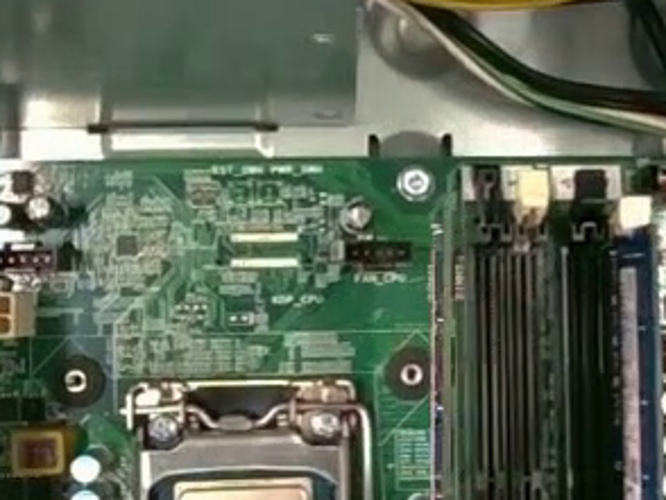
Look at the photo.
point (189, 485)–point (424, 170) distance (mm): 87
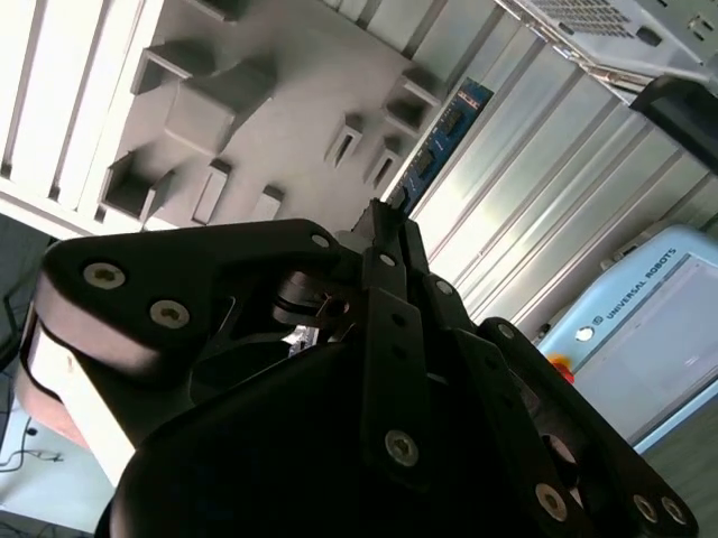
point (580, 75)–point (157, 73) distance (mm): 314
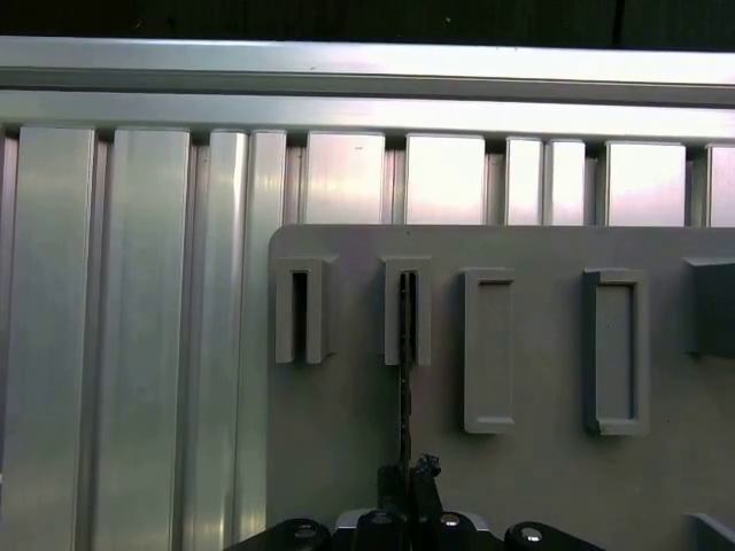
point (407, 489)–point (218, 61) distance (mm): 173
